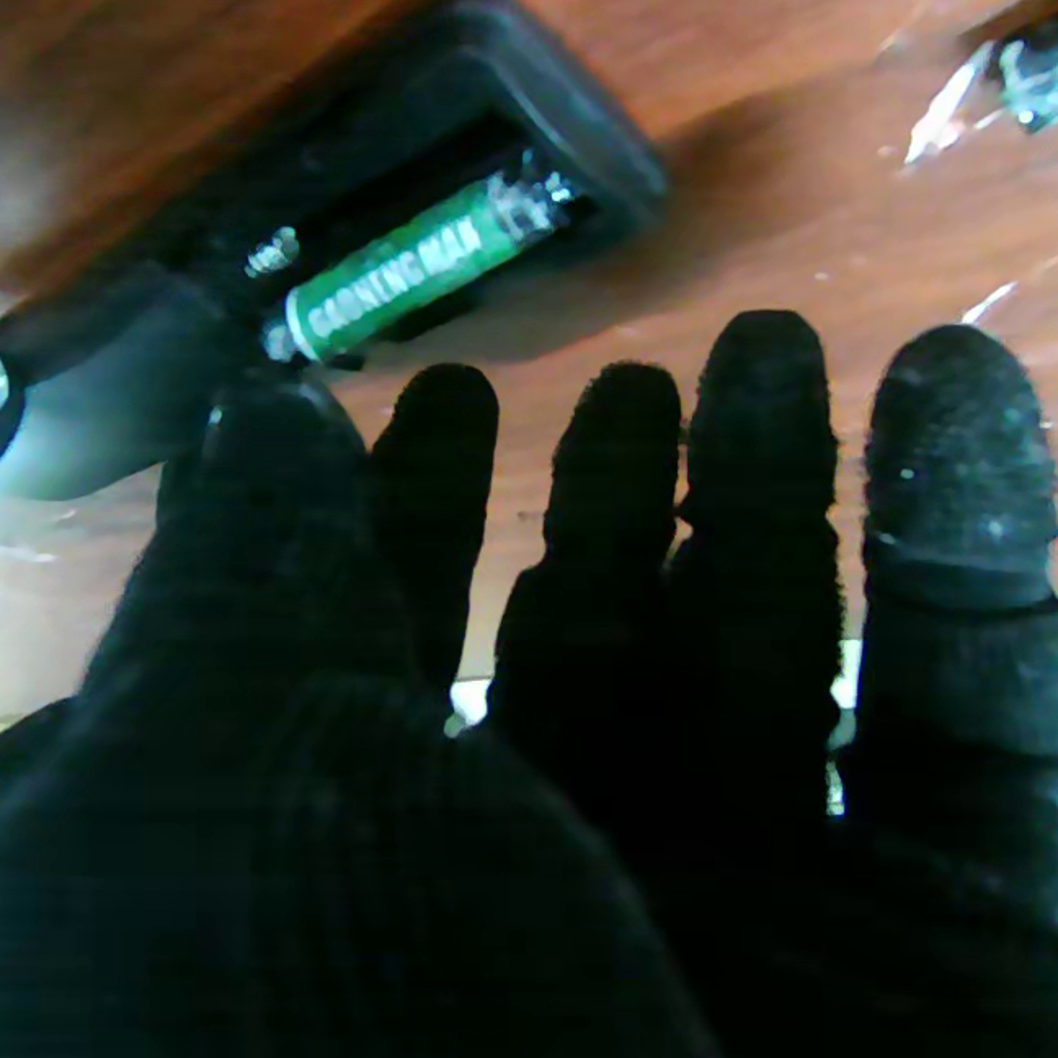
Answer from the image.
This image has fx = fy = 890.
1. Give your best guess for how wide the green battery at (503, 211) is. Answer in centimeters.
roughly 1.1 cm
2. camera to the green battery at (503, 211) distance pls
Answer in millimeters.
roughly 109 mm
